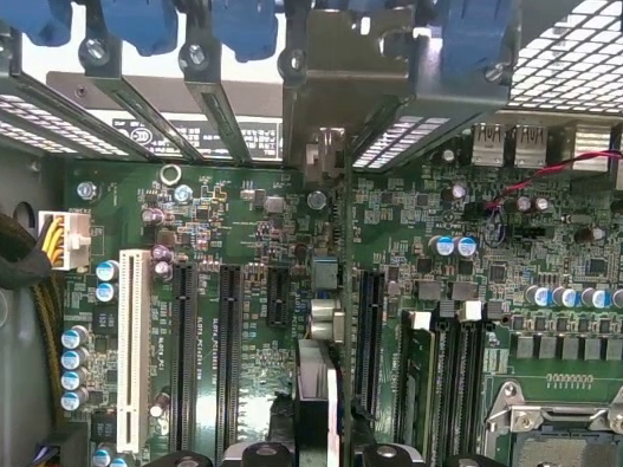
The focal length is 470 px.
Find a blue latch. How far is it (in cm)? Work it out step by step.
Pixel: (144, 11)
Edges: (104, 18), (176, 18)
Size in the image = 176 - 104 = 72 px
Physical size ≈ 1.3 cm
Distance from the camera = focal length × physical size / size in the image = 470 × 1.3 / 72 = 8.5 cm
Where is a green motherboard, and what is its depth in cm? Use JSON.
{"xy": [238, 219], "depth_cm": 20.5}
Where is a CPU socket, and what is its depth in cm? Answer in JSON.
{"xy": [562, 436], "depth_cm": 21.3}
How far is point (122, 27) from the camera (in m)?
0.08
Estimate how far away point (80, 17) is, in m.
0.09
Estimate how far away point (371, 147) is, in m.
0.15
